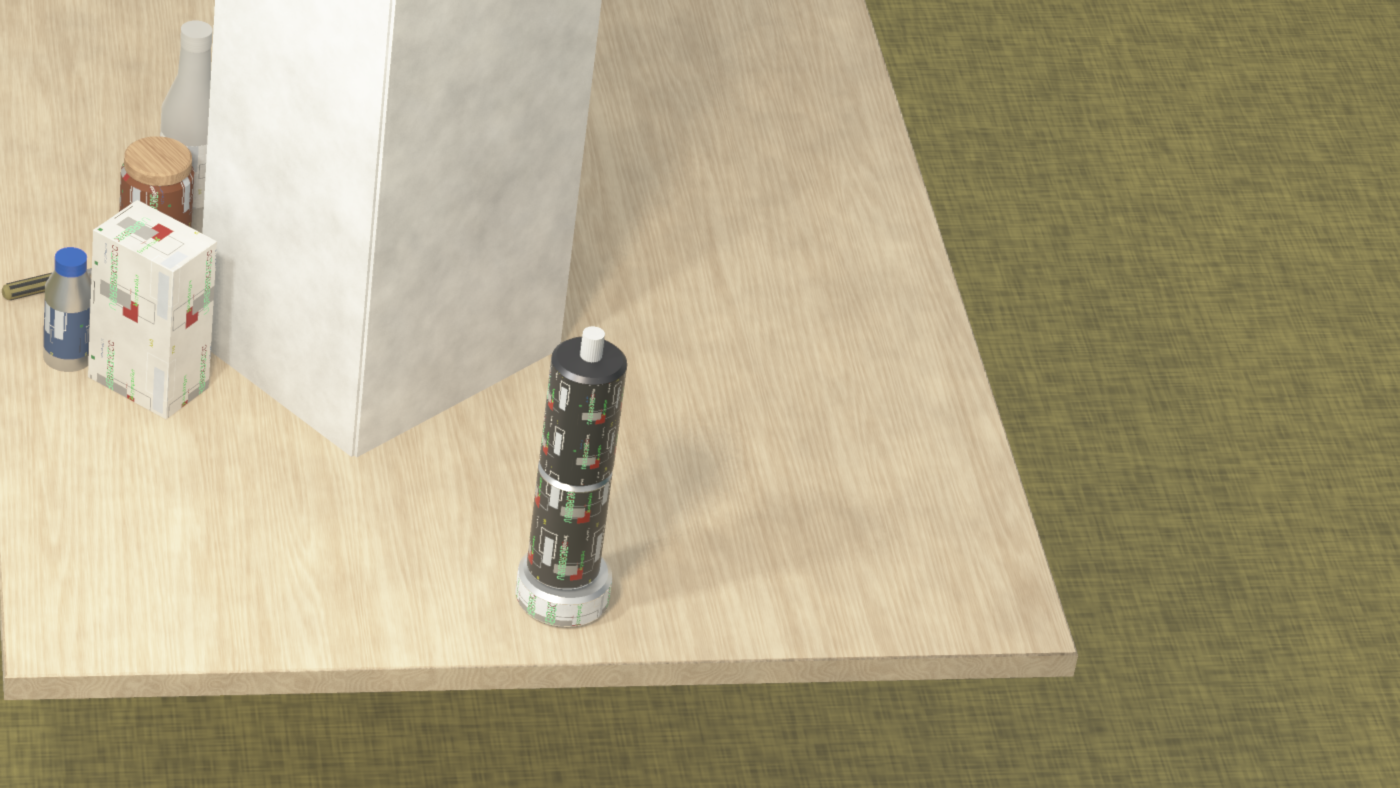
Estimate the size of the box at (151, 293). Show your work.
Physical size ≈ 18.9 cm
Edges: (145, 407), (156, 210)
Size in the image = √((156 - 145)² + (407 - 210)²) = 197 px
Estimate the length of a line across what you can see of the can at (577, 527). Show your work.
Physical size ≈ 6.5 cm
Edges: (531, 522), (604, 531)
Size in the image = √((604 - 531)² + (531 - 522)²) = 74 px
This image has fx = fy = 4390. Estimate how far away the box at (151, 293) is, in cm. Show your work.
Distance = focal length × physical size / size in the image = 4390 × 18.9 / 197 = 421.2 cm
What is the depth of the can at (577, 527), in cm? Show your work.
Distance = focal length × physical size / size in the image = 4390 × 6.5 / 74 = 385.6 cm
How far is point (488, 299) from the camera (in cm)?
411.5
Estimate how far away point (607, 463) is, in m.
3.841
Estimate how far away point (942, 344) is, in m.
4.327
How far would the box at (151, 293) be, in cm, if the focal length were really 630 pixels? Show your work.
Distance = focal length × physical size / size in the image = 630 × 18.9 / 197 = 60.4 cm
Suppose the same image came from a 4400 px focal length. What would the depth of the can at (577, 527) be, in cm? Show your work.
Distance = focal length × physical size / size in the image = 4400 × 6.5 / 74 = 386.5 cm
